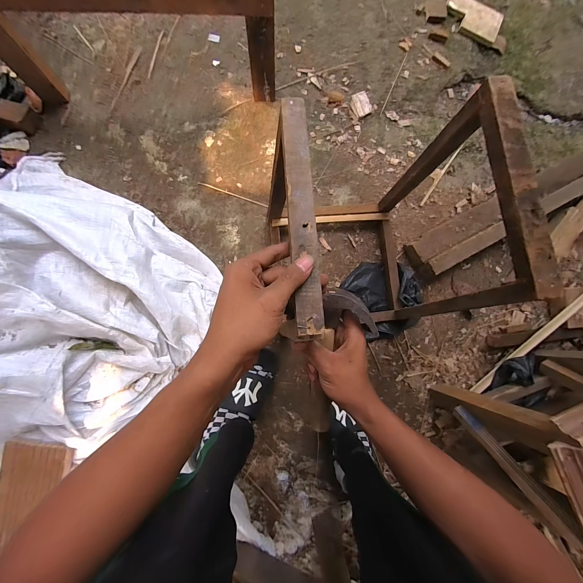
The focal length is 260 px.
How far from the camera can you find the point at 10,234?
1.447 ft

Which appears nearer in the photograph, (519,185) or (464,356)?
(519,185)

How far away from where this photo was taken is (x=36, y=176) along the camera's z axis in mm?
583

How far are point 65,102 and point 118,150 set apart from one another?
188 mm

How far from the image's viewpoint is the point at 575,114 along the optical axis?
748 mm

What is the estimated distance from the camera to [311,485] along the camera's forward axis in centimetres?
57.7

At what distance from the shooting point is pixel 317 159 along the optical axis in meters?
0.68

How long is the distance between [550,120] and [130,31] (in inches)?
47.25

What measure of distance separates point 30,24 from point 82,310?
2.753 feet

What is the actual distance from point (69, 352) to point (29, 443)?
0.656 feet

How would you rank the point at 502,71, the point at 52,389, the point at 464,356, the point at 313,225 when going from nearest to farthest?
1. the point at 313,225
2. the point at 52,389
3. the point at 464,356
4. the point at 502,71

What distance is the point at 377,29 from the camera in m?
0.73

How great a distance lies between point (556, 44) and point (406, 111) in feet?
1.72

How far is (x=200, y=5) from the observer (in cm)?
46.7

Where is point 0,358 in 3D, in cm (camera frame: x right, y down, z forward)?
(-50.5, 11.7, 44.8)

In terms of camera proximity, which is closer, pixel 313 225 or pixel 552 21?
pixel 313 225

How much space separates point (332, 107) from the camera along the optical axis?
70.0cm

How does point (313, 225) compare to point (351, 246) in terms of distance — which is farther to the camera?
point (351, 246)

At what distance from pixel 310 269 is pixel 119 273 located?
1.402 ft

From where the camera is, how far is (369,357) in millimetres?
627

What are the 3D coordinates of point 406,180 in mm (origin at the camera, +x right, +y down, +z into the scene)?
(220, -211, 492)

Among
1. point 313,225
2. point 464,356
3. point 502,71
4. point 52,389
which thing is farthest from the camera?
point 502,71

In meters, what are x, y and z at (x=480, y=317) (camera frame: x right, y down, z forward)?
(0.474, 0.066, 0.650)
